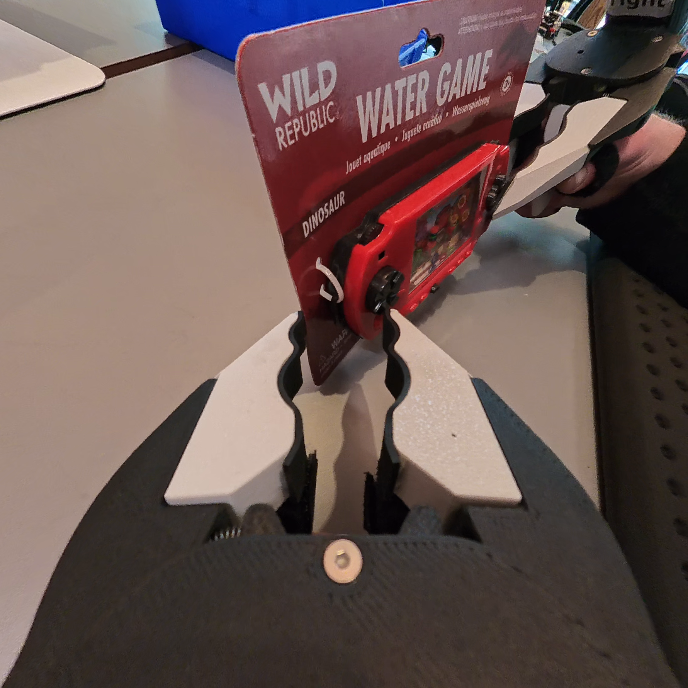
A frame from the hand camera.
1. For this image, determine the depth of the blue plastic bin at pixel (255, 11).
Approximately 33.0 centimeters.
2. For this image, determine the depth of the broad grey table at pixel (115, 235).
Approximately 20.8 centimeters.
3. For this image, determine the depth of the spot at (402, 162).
Approximately 13.9 centimeters.
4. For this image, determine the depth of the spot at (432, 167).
Approximately 15.8 centimeters.
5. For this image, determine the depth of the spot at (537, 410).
Approximately 21.0 centimeters.
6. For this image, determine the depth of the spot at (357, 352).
Approximately 20.3 centimeters.
